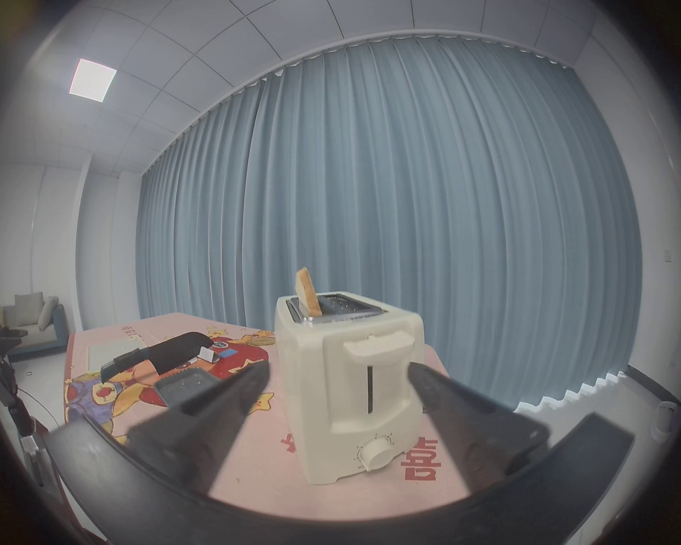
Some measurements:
> Let me know the depth of the point at (364, 177). Roughly is fine.
Approx. 96 cm
> Let me know the depth of the point at (189, 285). Roughly is fine.
Approx. 151 cm
> Let me know the depth of the point at (323, 179). Roughly is fine.
Approx. 102 cm
